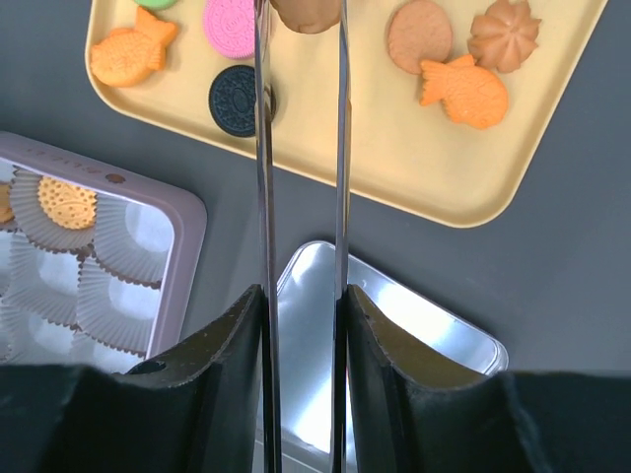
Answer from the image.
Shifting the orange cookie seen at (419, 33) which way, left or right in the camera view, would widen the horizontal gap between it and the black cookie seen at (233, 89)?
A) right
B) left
A) right
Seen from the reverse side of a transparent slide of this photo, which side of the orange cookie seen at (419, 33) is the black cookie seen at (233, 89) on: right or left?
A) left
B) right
B) right
